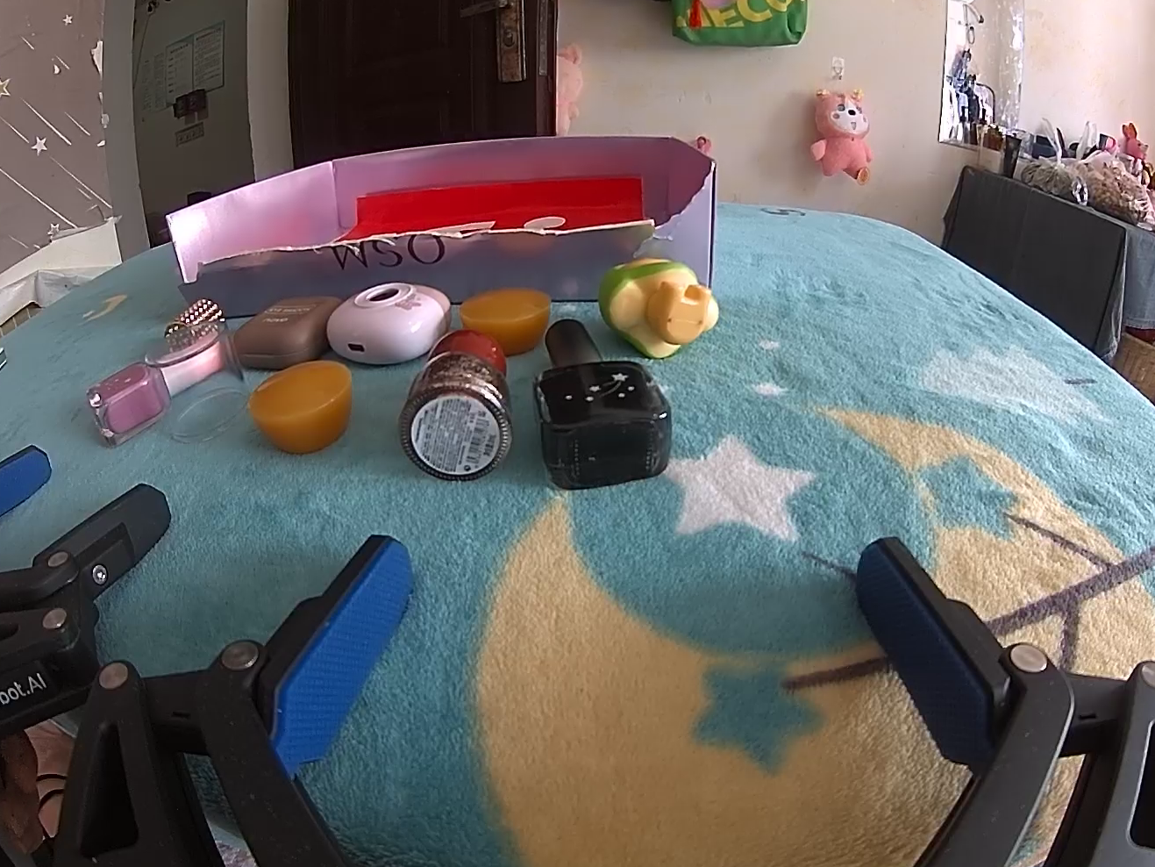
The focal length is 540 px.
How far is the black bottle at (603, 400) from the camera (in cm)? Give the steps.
True span ≈ 3.3 cm
Opposite edges: (538, 409), (662, 393)
Span in the image = √((662 - 538)² + (409 - 393)²) = 125 px
Depth = focal length × true span / span in the image = 540 × 3.3 / 125 = 14.3 cm
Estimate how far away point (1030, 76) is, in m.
1.08
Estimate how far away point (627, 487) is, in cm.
13.9
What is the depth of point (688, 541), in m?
0.12
